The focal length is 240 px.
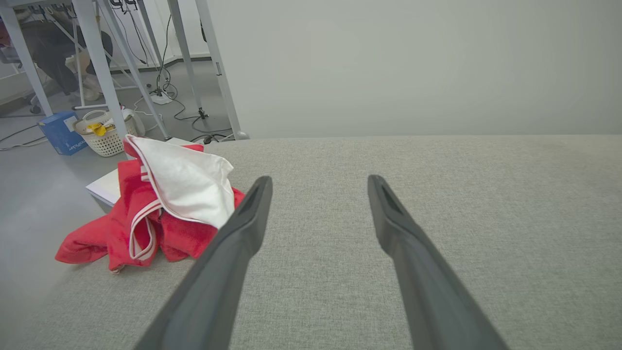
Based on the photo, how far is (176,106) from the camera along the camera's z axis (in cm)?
151.6

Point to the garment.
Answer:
[160, 204]

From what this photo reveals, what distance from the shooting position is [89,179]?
3.090ft

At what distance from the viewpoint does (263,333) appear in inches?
7.44

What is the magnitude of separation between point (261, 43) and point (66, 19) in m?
1.94

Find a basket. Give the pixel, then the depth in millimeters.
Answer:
[104, 139], 1006 millimeters

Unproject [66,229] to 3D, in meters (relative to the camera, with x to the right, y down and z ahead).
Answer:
(-0.787, 0.199, 0.732)

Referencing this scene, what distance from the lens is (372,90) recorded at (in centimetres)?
57.7

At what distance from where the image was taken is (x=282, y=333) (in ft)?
0.62

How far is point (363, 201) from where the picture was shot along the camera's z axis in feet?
0.95

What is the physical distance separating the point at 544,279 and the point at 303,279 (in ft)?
0.70

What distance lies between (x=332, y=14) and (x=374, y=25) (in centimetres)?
9.1

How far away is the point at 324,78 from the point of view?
58.0 cm

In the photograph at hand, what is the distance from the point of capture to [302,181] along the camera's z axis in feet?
1.08

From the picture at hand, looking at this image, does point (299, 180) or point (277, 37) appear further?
point (277, 37)

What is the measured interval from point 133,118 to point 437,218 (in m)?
1.33

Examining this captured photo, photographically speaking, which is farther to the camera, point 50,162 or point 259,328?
point 50,162

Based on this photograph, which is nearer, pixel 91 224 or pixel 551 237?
pixel 551 237

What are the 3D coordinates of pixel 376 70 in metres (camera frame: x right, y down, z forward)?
(0.154, -0.227, 0.549)
